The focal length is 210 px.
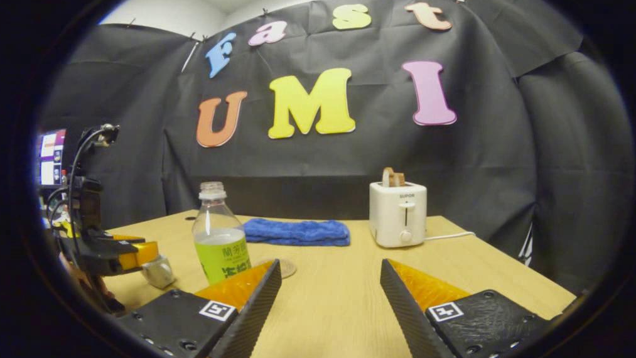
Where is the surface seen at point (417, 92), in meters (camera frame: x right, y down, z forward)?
(0.345, -0.346, 0.584)

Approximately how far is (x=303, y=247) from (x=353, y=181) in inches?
12.50

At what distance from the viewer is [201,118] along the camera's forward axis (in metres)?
0.95

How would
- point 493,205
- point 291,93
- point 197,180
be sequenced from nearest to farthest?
point 493,205 < point 291,93 < point 197,180

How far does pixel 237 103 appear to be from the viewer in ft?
2.85

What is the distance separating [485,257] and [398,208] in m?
0.24

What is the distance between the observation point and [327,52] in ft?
2.43

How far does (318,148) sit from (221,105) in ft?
2.04

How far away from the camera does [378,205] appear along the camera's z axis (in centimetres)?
45.1

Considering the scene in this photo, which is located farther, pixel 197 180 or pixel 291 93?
pixel 197 180

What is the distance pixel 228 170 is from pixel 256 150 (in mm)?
180

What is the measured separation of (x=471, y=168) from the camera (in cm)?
53.5

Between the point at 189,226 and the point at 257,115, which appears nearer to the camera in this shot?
the point at 189,226

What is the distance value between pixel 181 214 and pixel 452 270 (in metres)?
1.05

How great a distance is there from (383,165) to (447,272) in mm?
456

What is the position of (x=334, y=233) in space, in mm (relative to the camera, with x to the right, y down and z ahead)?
(41, 158, 490)

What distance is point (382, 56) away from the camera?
644 millimetres

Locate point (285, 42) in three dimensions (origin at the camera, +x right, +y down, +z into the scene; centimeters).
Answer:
(-19.0, -80.9, 81.3)

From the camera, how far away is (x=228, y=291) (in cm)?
9.0

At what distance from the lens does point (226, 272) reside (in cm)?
17.4

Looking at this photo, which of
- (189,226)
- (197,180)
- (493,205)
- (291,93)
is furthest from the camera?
(197,180)

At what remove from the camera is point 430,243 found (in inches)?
16.36

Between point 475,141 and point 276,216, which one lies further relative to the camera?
point 276,216
